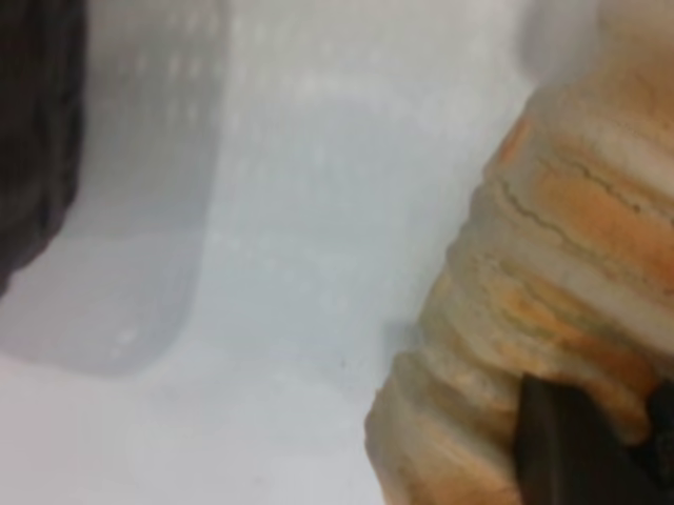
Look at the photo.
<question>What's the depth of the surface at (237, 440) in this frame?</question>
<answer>~18 centimeters</answer>
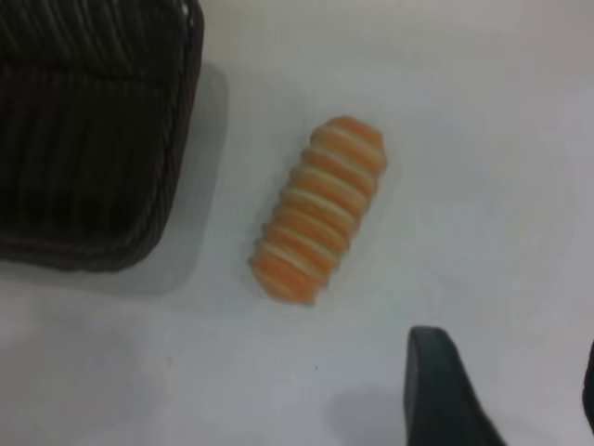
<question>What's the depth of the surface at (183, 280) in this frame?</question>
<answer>~43 centimeters</answer>
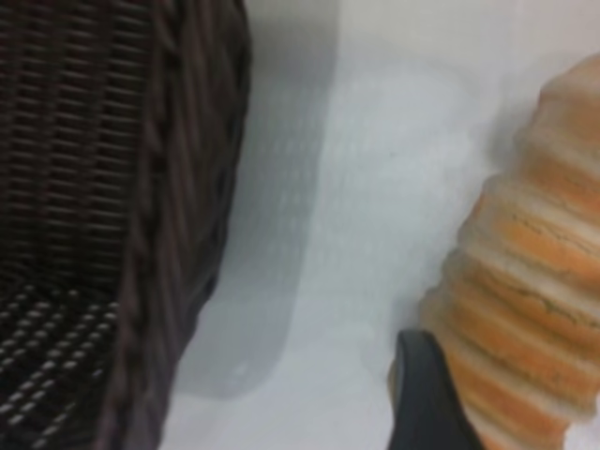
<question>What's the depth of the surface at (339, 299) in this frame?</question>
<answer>~23 centimeters</answer>
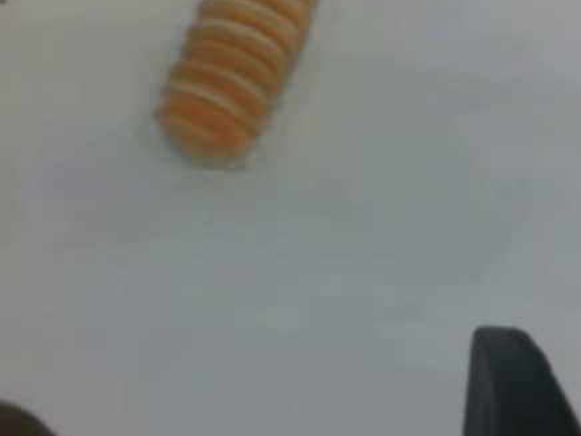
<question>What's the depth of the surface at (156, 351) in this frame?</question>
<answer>~42 centimeters</answer>
